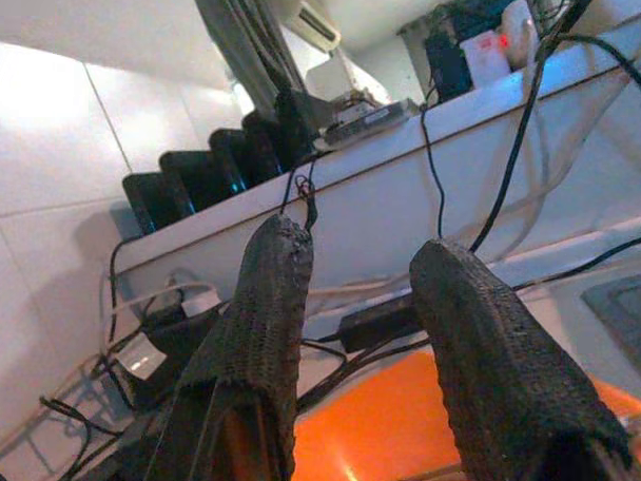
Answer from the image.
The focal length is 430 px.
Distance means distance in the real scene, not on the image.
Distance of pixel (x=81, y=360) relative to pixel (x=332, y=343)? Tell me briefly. Straight line: 371 millimeters.
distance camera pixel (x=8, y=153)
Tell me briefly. Roughly 638 millimeters.
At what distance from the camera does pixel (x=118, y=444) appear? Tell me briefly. Looks like 368 millimeters.
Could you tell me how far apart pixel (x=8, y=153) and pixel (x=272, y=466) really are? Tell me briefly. Somewhere around 752 millimeters.
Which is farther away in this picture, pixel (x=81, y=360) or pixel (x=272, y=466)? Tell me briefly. Pixel (x=81, y=360) is the farther one.
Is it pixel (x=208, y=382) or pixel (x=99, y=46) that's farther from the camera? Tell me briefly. Pixel (x=99, y=46), I'd say.
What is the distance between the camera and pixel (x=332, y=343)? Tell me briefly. It's about 556 millimeters away.
